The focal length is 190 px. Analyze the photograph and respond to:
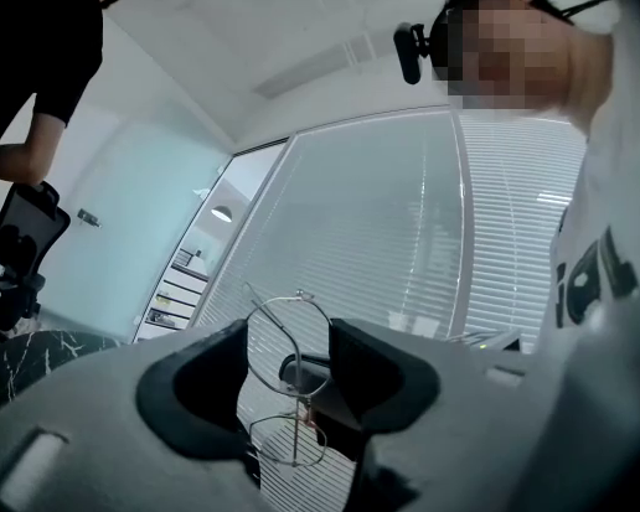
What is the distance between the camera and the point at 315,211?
0.935m

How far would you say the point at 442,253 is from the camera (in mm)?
605

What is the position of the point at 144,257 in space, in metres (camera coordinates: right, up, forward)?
(-1.763, -0.060, 1.421)

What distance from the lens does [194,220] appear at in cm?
180.3

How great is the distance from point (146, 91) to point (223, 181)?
1.403 metres

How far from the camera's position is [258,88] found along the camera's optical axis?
84.11 inches

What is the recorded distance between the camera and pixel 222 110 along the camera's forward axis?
181.8cm

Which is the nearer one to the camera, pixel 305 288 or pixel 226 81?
pixel 305 288

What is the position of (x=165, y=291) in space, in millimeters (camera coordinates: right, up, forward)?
(-1970, -524, 1945)

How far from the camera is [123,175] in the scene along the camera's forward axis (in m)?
1.072

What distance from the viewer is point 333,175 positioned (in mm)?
989

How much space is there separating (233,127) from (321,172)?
1.962m

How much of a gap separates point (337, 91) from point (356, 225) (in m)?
1.626

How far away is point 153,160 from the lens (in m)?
1.272

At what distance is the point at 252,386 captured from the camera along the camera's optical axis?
663 mm

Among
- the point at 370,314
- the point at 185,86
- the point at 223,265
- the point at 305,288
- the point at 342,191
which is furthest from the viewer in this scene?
the point at 185,86

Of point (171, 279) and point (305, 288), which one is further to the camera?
point (171, 279)

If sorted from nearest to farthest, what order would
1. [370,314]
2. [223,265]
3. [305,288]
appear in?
[370,314] < [305,288] < [223,265]

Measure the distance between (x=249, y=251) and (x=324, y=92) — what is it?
6.138 ft

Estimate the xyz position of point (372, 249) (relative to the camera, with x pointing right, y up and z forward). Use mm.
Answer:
(204, 22, 723)

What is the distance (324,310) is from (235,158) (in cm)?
217.2

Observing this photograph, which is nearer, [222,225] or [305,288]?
[305,288]

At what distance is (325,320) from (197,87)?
2.836m
